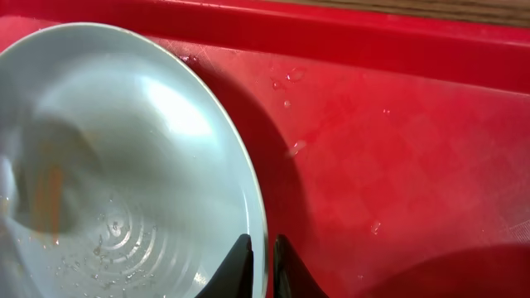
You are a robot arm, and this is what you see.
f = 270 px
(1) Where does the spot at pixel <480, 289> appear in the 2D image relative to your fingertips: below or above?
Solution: Below
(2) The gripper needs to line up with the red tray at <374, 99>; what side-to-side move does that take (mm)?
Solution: Right 44 mm
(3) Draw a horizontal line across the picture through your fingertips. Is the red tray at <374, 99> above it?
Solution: Yes
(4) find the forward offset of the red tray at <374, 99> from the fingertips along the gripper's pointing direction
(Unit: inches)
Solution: 1.2 in
